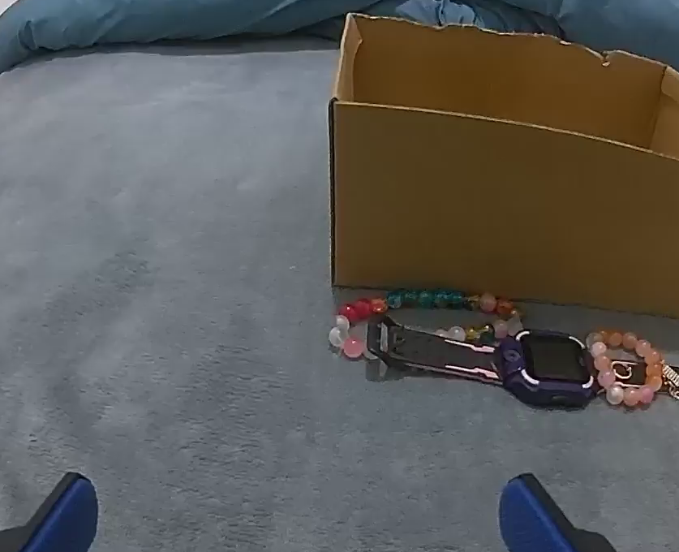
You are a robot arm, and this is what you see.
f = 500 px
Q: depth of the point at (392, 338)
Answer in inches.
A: 9.4
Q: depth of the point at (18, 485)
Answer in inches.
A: 6.8
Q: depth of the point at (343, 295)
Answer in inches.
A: 10.9
